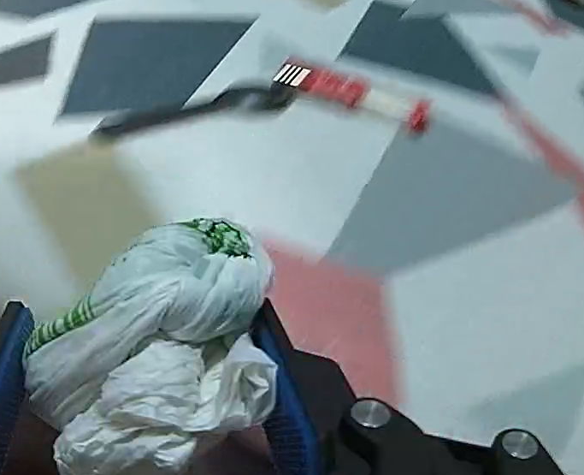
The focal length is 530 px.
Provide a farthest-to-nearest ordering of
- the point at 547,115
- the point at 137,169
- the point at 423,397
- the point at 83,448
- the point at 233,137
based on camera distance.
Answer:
the point at 547,115
the point at 233,137
the point at 137,169
the point at 423,397
the point at 83,448

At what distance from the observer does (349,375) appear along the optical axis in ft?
0.540

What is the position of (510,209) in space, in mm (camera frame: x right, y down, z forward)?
(104, -11, 234)

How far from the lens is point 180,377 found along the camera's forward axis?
0.089m

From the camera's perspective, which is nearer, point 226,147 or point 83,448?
point 83,448

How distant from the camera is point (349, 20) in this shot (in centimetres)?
36.3

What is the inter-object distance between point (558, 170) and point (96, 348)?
0.260 m

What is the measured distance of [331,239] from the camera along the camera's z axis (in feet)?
0.669

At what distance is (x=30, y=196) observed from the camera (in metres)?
0.193

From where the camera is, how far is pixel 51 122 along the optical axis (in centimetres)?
22.9

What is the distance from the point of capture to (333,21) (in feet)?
1.176

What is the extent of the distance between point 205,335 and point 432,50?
1.029ft

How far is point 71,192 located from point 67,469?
14.0 centimetres

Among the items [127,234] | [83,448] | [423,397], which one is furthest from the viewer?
[127,234]

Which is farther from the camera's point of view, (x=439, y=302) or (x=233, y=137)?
(x=233, y=137)

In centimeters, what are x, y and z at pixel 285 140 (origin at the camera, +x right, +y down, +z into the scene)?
(-0.3, -4.5, 24.4)

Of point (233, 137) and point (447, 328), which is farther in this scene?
point (233, 137)

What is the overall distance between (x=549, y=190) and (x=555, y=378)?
0.366 ft

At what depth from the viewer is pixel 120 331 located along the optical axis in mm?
93

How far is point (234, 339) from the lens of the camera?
103 mm

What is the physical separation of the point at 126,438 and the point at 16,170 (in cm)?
16.3

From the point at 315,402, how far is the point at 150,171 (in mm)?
153

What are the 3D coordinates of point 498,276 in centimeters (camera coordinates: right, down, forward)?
(8.5, 1.7, 20.3)
